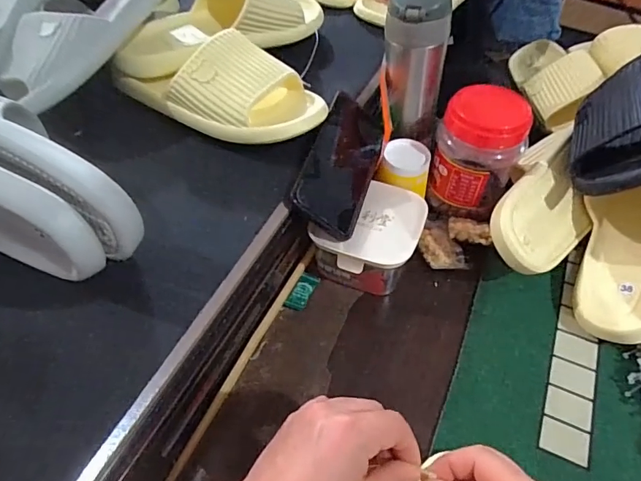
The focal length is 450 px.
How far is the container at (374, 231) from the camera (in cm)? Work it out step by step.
Edge pixels: (382, 183), (343, 285)
Physical span parallel to the image plane ≈ 11.8 cm
Span in the image = √((382 − 343)² + (285 − 183)²) = 109 px
Depth = focal length × physical span / span in the image = 450 × 11.8 / 109 = 48.7 cm
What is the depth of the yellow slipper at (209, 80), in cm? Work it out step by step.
Edge pixels: (112, 68), (327, 113)
Physical span parallel to the image plane ≈ 22.5 cm
Span in the image = √((327 − 112)² + (113 − 68)²) = 220 px
Depth = focal length × physical span / span in the image = 450 × 22.5 / 220 = 46.0 cm
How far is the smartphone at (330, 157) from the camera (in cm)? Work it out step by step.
Edge pixels: (365, 109), (316, 224)
Physical span parallel to the image plane ≈ 13.1 cm
Span in the image = √((365 − 316)² + (224 − 109)²) = 125 px
Depth = focal length × physical span / span in the image = 450 × 13.1 / 125 = 47.2 cm
